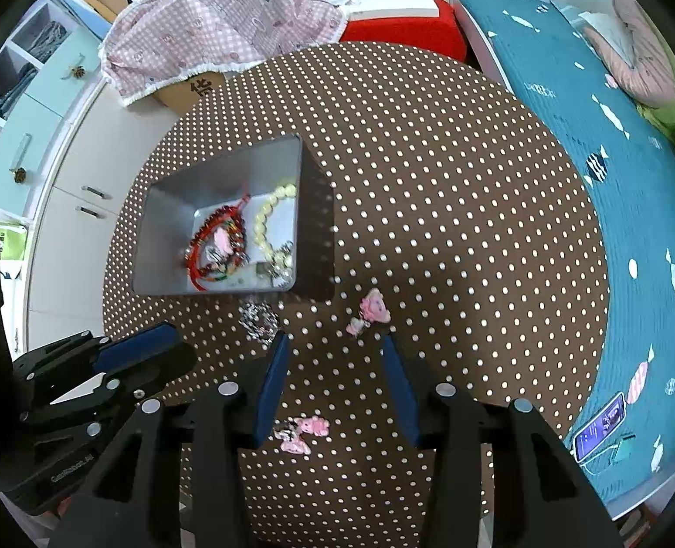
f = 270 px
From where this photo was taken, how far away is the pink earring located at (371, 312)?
The camera's distance to the pink earring located at (371, 312) comes out to 0.174 m.

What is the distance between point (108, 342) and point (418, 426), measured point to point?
Going straight from point (108, 342) to point (418, 426) covers 0.160 m.

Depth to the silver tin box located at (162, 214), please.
Relative to the camera, the silver tin box located at (162, 214) sits at a depth of 0.193 m.

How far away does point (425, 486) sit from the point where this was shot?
From the viewpoint of this photo, point (425, 486) is 0.145 m away.

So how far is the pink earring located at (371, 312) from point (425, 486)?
A straight line from the pink earring located at (371, 312) to point (425, 486) would be 0.141 m long.

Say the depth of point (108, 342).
Point (108, 342) sits 0.109 m from the camera.

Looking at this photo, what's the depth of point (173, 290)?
The z-distance from the camera to point (173, 290) is 0.204 m.

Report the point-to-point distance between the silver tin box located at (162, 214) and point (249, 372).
Measured point to point, the silver tin box located at (162, 214) and point (249, 372) are 0.181 m apart.

